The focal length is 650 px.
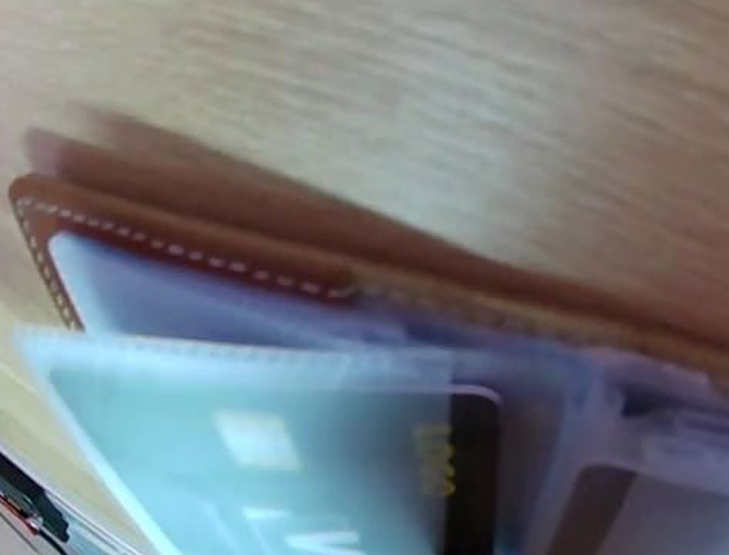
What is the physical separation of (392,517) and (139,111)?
6.0 cm

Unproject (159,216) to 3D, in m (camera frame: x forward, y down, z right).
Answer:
(0.080, -0.008, -0.026)

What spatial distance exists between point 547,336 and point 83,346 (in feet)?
0.191

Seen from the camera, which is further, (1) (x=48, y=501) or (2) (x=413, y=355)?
(1) (x=48, y=501)

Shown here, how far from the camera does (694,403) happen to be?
55 millimetres

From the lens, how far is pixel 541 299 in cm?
6.1

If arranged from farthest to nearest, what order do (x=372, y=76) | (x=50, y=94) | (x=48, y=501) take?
(x=48, y=501) → (x=50, y=94) → (x=372, y=76)

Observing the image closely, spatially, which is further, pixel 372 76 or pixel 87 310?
pixel 87 310

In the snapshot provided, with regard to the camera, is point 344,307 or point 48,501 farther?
point 48,501

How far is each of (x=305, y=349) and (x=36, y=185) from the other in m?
0.051

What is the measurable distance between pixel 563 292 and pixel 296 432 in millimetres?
36

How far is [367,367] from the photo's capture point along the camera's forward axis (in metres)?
0.067

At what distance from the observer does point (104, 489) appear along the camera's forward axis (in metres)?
0.202

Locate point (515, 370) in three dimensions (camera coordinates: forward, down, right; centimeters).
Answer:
(6.2, 0.9, 1.5)

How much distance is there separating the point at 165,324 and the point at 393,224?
0.040 metres

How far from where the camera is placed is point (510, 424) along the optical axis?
66 millimetres

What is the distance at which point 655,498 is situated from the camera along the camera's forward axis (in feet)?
0.200

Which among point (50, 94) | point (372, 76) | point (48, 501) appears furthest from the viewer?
point (48, 501)

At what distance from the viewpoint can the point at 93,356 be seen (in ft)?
0.263

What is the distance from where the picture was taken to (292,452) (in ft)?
0.261

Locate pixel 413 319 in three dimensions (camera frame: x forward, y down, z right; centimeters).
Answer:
(6.5, 0.4, 0.5)

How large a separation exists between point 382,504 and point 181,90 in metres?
0.056

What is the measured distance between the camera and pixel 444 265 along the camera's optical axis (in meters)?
0.064
